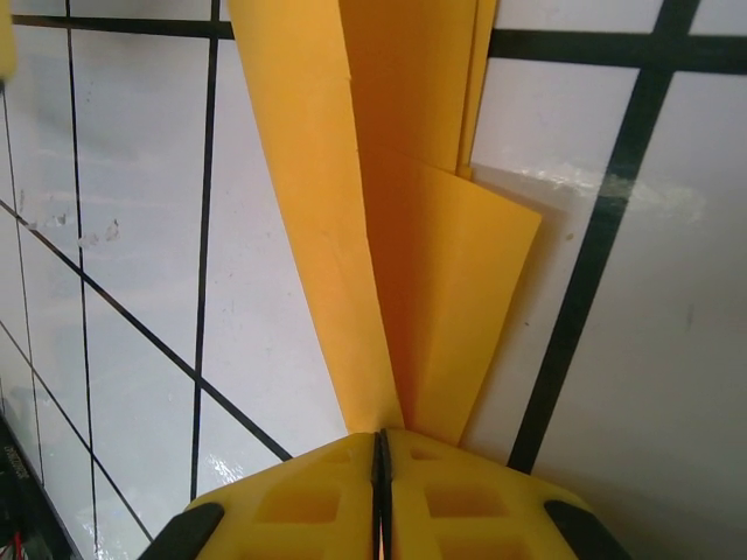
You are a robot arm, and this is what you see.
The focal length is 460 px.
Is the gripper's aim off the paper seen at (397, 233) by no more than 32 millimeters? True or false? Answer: false
